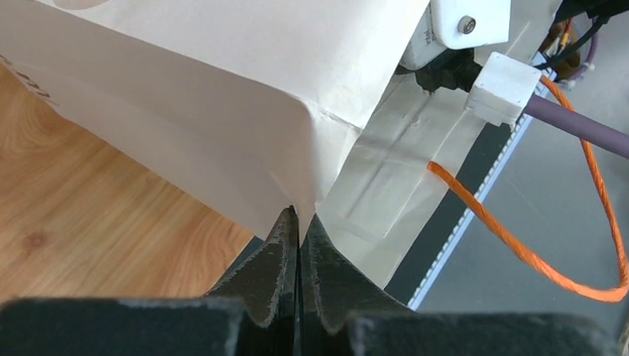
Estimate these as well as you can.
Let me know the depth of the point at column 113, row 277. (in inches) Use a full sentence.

The point at column 113, row 277 lies at roughly 12.0 in from the camera.

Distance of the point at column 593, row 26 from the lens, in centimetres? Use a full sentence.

Seen from the camera, the point at column 593, row 26 lies at a depth of 49.2 cm.

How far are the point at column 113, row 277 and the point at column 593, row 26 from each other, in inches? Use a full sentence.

The real-world distance between the point at column 113, row 277 and the point at column 593, row 26 is approximately 21.7 in.

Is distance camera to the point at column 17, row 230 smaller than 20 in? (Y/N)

Y

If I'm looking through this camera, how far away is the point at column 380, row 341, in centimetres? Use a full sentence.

From where the picture was taken, the point at column 380, row 341 is about 3.4 cm away.

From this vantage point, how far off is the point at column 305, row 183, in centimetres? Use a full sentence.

Looking through the camera, the point at column 305, row 183 is about 11.0 cm away.

